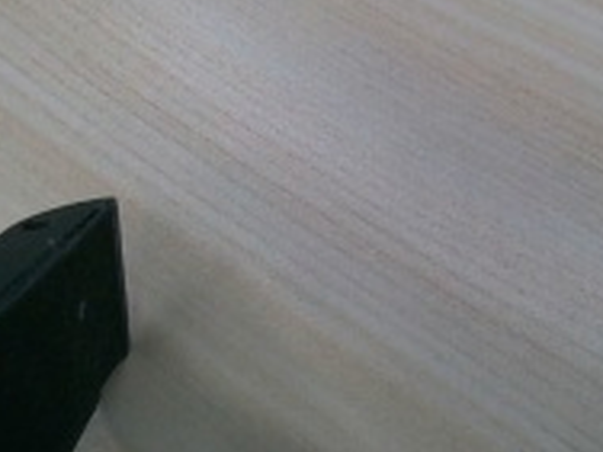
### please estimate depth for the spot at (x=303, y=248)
0.107 m

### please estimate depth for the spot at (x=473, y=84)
0.115 m

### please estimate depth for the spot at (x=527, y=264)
0.102 m

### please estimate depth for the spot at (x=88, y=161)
0.116 m

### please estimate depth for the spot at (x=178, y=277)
0.107 m

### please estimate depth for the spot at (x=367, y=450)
0.095 m

